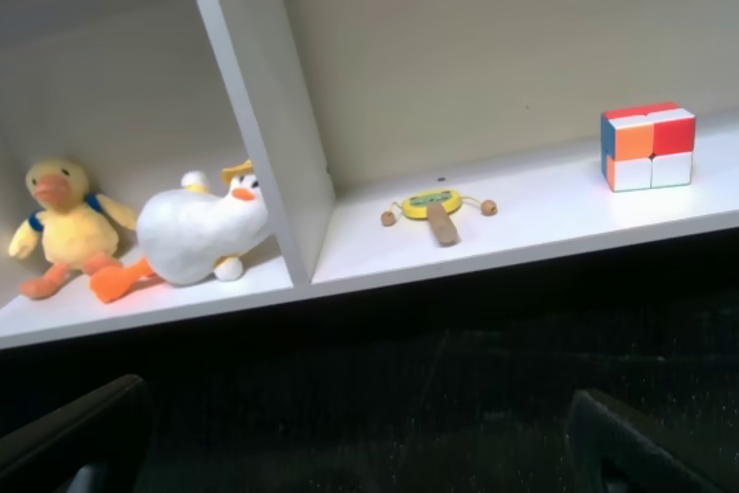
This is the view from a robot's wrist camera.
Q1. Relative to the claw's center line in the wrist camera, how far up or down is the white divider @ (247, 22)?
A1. 67 mm up

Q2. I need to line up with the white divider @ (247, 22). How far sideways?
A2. 81 mm left

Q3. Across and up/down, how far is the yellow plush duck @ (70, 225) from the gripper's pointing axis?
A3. 282 mm left, 103 mm down

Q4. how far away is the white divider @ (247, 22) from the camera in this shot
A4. roughly 289 mm

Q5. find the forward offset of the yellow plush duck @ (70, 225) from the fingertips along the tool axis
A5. roughly 301 mm

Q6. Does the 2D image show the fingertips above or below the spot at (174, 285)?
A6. below

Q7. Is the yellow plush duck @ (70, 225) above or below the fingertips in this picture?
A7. above

